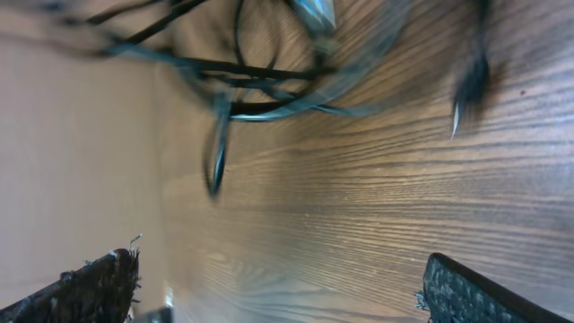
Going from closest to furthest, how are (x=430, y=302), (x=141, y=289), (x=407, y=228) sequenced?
(x=430, y=302) → (x=407, y=228) → (x=141, y=289)

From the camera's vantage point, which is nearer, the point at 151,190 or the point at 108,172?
the point at 108,172

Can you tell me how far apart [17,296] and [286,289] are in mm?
744

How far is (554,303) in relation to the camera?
0.161 m

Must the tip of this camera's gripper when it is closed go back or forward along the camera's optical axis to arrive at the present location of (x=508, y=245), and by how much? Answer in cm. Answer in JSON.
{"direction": "forward", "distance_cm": 8.2}

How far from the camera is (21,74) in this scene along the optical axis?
75.5 centimetres

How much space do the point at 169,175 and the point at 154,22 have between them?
15.77 inches

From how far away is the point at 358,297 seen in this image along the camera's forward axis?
27.5cm

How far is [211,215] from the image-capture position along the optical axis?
57.9 centimetres

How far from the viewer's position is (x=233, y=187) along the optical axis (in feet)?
1.602

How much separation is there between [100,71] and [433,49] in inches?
37.23

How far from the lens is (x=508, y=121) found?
0.572 feet

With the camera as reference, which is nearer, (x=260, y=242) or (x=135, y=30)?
(x=260, y=242)

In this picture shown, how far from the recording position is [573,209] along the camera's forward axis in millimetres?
153

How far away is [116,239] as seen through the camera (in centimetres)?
83.2

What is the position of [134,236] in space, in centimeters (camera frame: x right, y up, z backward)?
(-44.7, -22.7, -85.9)

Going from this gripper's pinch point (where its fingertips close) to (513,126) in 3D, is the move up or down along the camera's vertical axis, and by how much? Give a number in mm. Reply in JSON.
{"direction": "up", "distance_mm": 55}

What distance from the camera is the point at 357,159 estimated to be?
271 mm

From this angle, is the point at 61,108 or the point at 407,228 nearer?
the point at 407,228

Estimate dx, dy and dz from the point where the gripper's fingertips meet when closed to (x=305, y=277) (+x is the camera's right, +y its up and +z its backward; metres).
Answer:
(0.025, -0.103, -0.245)

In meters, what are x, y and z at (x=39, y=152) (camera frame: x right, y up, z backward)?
(-0.644, 0.021, -0.758)

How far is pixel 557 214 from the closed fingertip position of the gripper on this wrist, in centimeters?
16.2

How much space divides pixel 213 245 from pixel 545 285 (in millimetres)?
507

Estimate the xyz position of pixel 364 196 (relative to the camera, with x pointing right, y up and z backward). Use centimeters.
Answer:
(7.3, -3.4, -26.6)

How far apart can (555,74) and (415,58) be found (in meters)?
0.085

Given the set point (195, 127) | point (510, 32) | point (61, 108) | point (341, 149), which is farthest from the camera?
point (61, 108)
